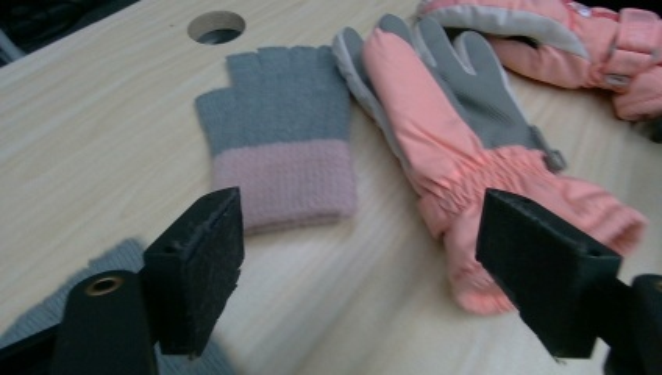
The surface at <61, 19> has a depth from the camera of 131.6 cm.
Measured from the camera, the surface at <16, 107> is 23.7 cm away.
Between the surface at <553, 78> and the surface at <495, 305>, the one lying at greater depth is the surface at <553, 78>.
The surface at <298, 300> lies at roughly 17.3 cm from the camera.
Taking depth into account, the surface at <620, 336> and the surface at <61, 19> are 180.7 cm apart.
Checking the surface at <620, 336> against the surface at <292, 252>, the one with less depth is the surface at <620, 336>.
